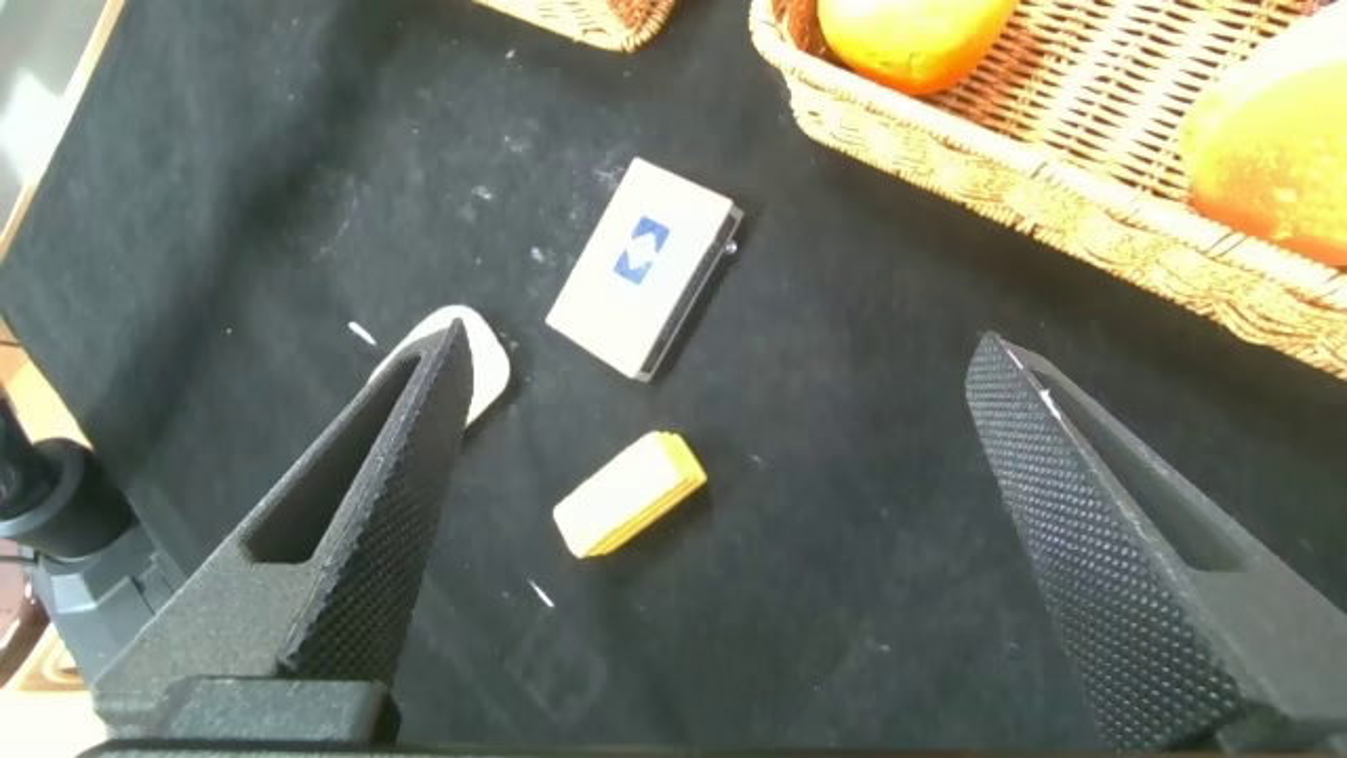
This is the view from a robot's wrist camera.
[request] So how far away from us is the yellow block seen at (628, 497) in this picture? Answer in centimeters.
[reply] About 31.1 centimetres
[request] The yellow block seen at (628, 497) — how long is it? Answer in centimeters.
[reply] About 7.2 centimetres
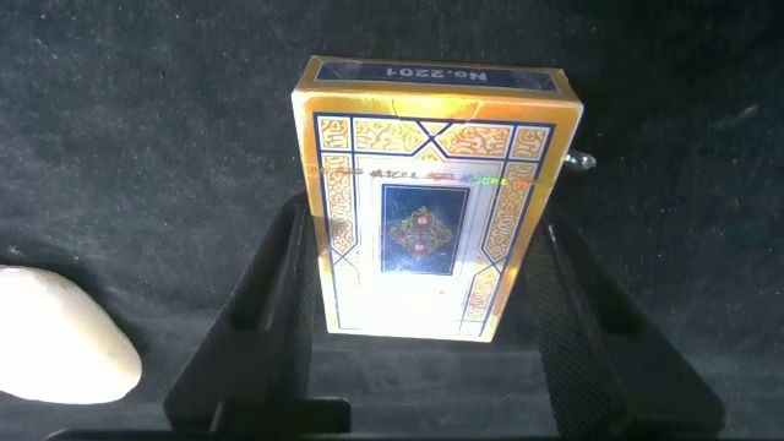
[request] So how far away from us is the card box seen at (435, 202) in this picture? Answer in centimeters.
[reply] About 11.2 centimetres
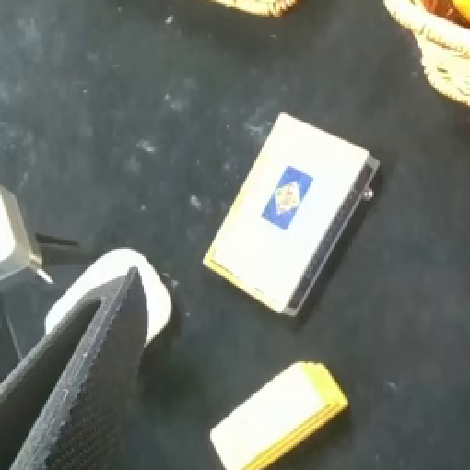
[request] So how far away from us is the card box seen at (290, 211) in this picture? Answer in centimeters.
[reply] About 33.1 centimetres
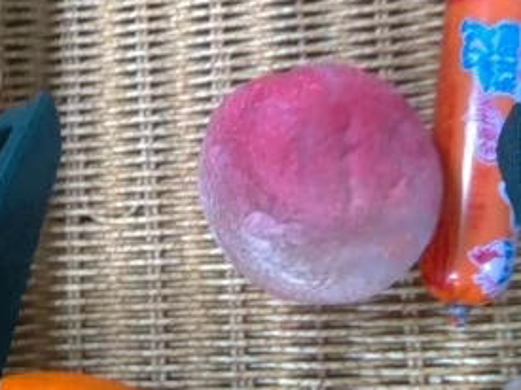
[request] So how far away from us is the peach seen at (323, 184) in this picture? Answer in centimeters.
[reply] About 16.0 centimetres
